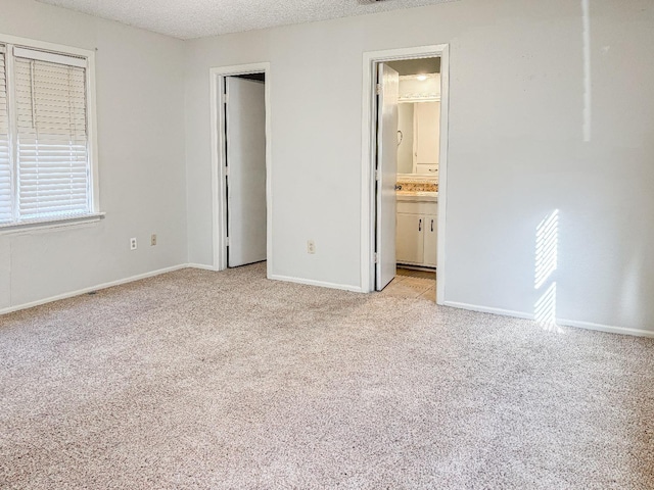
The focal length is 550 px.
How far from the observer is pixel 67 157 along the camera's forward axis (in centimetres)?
455

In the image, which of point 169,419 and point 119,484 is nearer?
point 119,484

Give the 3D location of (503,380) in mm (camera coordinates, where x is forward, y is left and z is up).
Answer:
(2992, -961, -738)

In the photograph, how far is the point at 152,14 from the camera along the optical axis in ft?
15.1

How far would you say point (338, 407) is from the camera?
8.66 feet

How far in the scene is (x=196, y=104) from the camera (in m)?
5.64

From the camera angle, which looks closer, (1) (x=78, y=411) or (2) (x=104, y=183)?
(1) (x=78, y=411)

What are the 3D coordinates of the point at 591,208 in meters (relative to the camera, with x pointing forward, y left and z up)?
(3.81, -1.84, 0.25)

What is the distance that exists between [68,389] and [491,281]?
3000 mm

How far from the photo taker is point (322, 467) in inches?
84.2

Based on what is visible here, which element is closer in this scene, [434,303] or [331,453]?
[331,453]

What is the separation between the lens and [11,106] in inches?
160

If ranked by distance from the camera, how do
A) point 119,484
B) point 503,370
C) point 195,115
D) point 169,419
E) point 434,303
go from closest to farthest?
point 119,484 < point 169,419 < point 503,370 < point 434,303 < point 195,115

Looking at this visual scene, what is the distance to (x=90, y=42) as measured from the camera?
4.64 metres

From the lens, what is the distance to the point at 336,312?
13.9 feet

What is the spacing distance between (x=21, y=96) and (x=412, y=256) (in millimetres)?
3902

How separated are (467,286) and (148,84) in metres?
3.49

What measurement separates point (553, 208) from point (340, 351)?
73.9 inches

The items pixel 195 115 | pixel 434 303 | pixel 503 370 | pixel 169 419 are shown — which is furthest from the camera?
pixel 195 115

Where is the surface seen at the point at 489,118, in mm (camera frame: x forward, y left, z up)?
(4102, -1218, 943)

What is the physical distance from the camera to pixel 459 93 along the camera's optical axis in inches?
165

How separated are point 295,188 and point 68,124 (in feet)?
6.52

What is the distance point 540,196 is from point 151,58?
375 centimetres
